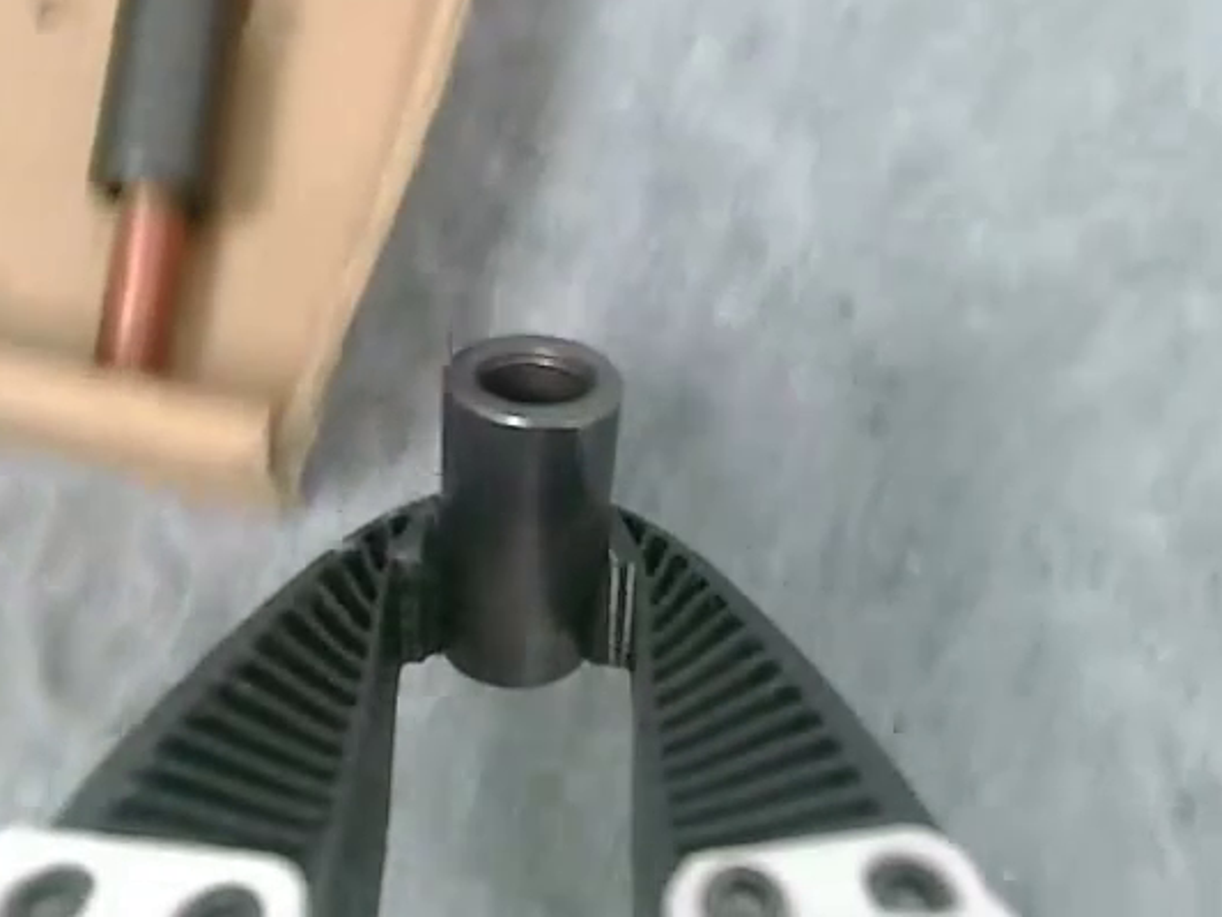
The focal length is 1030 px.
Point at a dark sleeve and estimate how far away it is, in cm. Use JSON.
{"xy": [524, 492], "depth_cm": 10.2}
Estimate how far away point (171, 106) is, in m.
0.16
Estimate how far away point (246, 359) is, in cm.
16.3
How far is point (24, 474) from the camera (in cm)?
15.1
